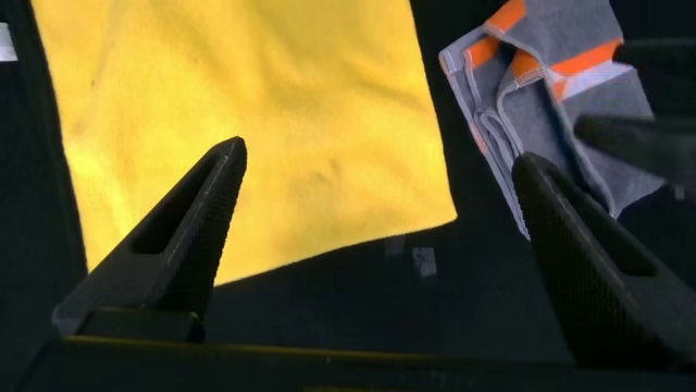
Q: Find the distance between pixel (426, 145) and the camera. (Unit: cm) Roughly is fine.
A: 29 centimeters
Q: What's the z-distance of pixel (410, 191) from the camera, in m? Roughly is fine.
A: 0.29 meters
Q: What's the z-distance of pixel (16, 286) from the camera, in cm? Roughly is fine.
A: 23 centimeters
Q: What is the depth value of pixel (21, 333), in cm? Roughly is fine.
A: 23 centimeters
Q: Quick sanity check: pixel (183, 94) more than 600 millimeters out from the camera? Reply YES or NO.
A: NO
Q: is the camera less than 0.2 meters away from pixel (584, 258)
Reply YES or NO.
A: YES
